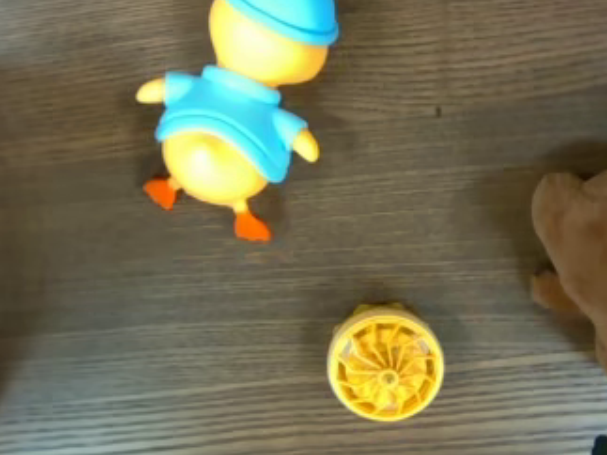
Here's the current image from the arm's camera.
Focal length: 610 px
Which direction, left or right from the camera's perspective, does the round yellow ribbed toy travel if someone pushes it directly toward the duck?
Answer: Left.
Suppose the round yellow ribbed toy leans over sideways onto the duck. Which side of the round yellow ribbed toy should be propped, right or left, camera's view?
Answer: Left.
